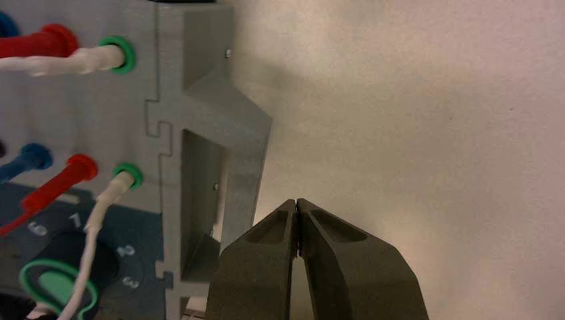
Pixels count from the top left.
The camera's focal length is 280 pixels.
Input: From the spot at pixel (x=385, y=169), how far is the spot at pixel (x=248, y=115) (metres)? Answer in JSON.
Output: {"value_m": 0.137}
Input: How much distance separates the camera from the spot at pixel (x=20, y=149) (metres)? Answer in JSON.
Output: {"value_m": 0.140}
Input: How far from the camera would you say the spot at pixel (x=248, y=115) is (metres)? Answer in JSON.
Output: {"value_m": 0.133}
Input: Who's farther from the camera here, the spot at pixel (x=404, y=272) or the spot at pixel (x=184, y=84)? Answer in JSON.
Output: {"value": "spot at pixel (x=184, y=84)"}
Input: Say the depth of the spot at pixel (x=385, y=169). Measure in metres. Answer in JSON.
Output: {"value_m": 0.224}
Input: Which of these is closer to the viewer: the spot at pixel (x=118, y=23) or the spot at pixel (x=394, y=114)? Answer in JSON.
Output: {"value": "spot at pixel (x=118, y=23)"}
